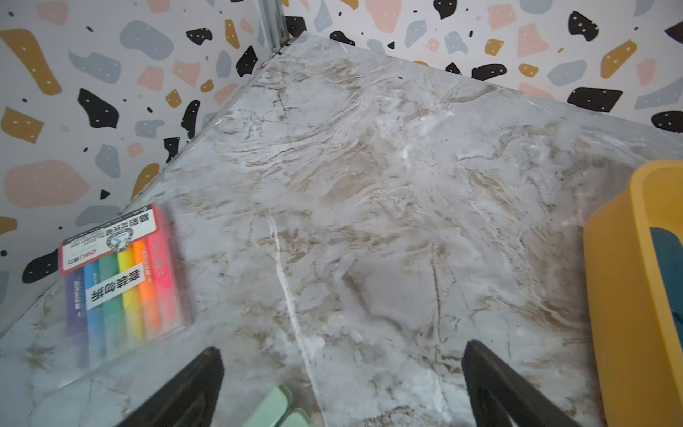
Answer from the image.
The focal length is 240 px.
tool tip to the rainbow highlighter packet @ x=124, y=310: 22.5 centimetres
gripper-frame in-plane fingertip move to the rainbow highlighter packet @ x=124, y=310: left: 19.0 centimetres; down: 7.4 centimetres
